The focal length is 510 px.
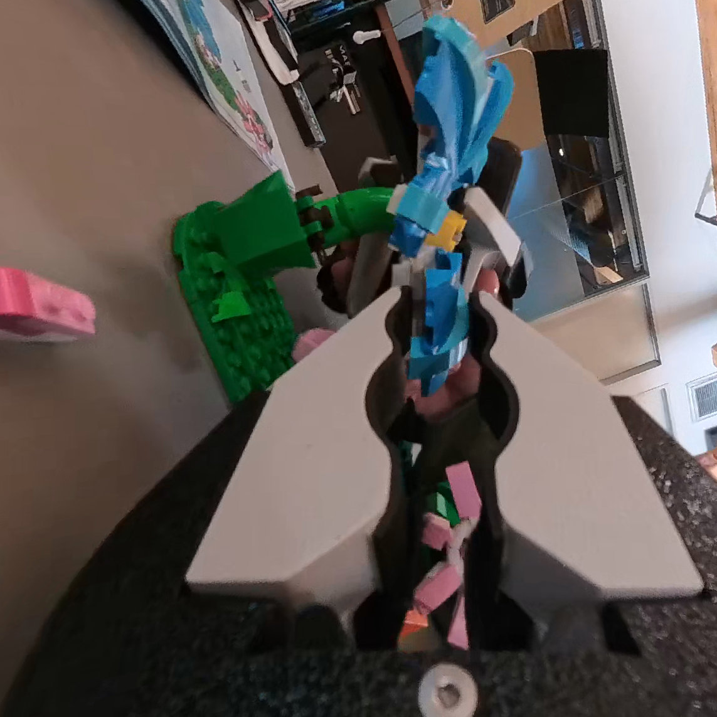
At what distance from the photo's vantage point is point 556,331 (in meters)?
4.473

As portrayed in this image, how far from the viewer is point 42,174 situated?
12.3cm

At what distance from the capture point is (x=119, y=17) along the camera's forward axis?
0.191 m

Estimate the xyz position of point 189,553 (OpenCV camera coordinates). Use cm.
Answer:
(-2.1, 2.6, 7.2)

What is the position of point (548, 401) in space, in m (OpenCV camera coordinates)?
(0.036, 0.008, 0.089)

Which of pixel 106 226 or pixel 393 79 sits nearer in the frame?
pixel 106 226

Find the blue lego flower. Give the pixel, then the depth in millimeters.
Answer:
[451,134], 129 millimeters

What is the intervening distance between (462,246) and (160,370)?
12.1 centimetres

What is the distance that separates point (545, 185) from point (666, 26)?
4.373ft

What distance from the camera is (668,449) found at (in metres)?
0.076

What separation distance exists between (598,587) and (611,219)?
4601 mm

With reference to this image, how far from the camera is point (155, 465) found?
0.400ft

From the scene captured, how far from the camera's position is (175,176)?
185 millimetres

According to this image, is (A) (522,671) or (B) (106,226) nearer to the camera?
(A) (522,671)

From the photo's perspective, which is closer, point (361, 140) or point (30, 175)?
point (30, 175)

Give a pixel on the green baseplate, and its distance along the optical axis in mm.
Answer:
(236, 330), 169 mm

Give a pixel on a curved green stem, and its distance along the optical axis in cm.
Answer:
(360, 209), 16.4 cm

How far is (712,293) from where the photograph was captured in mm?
4129

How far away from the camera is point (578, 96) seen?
1.468 metres

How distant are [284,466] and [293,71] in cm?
51.4
